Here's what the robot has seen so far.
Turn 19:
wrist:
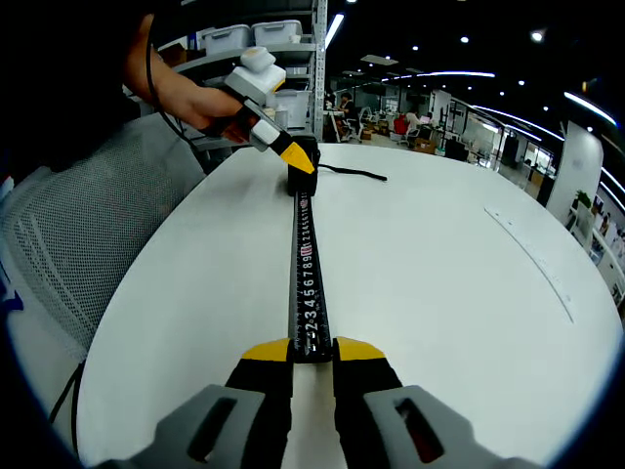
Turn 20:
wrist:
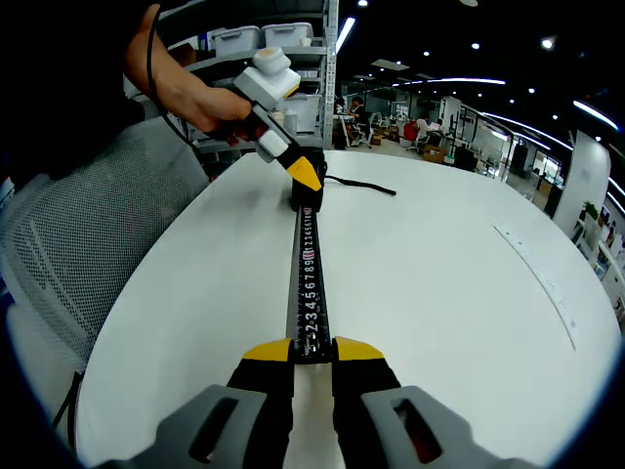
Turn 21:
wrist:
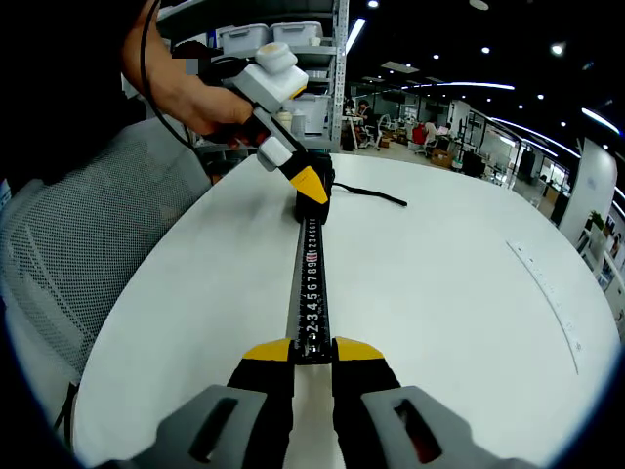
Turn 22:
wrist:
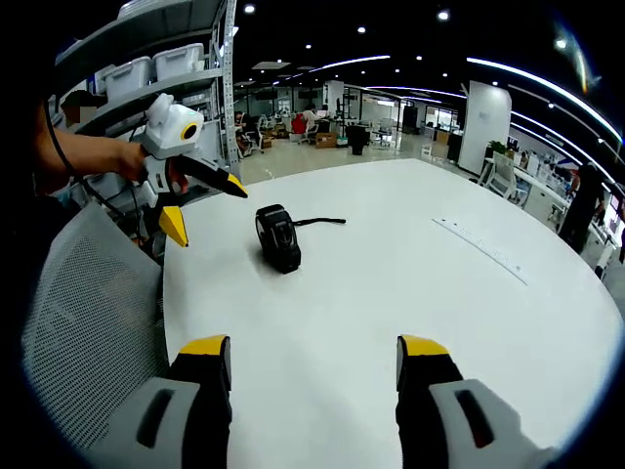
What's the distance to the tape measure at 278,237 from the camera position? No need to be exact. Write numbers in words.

Two hundred seventy-four millimetres

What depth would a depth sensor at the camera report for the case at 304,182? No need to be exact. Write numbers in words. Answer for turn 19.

Two hundred eighty-eight millimetres

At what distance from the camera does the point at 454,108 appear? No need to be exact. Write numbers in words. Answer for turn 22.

Four thousand twenty-eight millimetres

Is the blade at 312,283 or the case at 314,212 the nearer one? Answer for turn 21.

The blade

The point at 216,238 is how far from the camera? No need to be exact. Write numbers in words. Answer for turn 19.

Two hundred sixteen millimetres

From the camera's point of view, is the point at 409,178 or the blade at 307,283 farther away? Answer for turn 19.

The point at 409,178

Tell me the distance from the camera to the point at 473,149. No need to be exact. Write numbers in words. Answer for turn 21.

Three thousand five hundred ninety-two millimetres

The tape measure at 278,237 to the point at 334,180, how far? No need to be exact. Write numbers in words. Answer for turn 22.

Four hundred twenty-three millimetres

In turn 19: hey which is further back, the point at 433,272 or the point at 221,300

The point at 433,272

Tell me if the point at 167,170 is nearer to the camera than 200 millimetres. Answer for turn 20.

Nope

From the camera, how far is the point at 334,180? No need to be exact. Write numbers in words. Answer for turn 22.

Six hundred thirty-six millimetres

